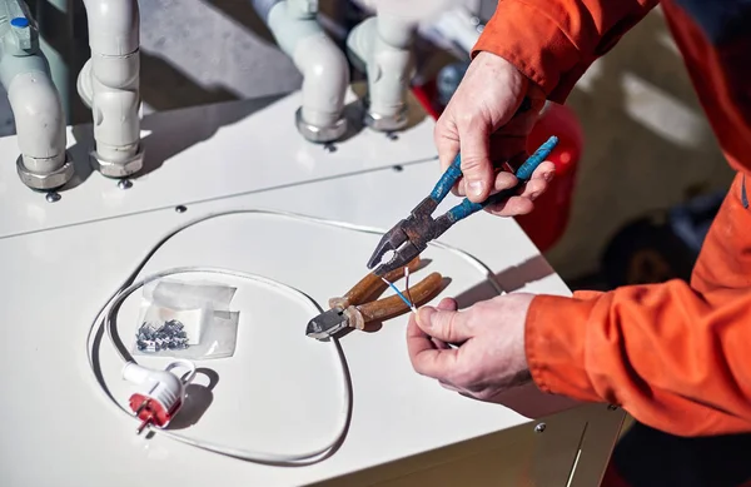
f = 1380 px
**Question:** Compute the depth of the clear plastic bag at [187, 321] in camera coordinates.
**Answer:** 1.35 m.

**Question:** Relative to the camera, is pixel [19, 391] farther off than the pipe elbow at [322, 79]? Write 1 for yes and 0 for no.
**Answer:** 0

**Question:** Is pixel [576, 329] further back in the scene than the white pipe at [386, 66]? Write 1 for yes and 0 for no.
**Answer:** 0

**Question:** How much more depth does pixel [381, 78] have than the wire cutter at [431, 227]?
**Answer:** 0.21 m.

